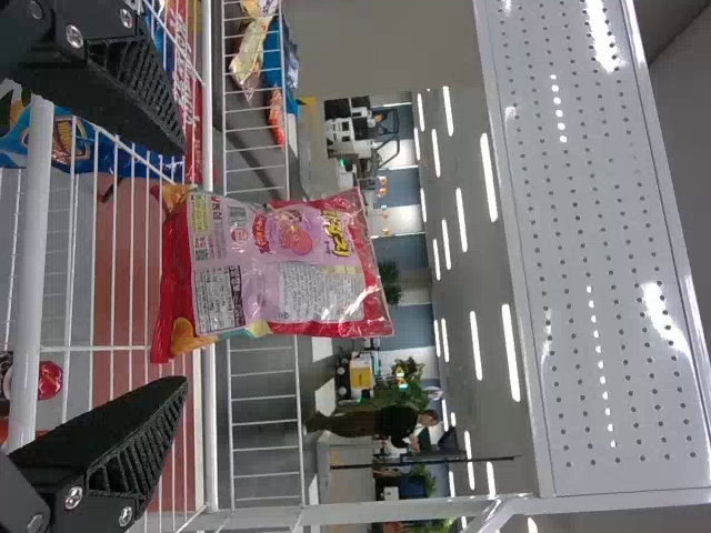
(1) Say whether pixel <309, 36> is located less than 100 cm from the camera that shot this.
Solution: No
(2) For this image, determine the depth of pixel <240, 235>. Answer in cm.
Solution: 40.5 cm.
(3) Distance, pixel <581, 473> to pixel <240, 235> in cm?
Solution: Straight line: 41.6 cm.
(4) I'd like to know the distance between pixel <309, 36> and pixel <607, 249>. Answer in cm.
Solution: Looks like 188.2 cm.
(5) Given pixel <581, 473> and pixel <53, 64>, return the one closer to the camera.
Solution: It looks like pixel <53, 64> is nearer.
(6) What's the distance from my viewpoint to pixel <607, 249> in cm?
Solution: It's roughly 47.2 cm from the lens.
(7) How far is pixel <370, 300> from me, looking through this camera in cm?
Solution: 47.3 cm.
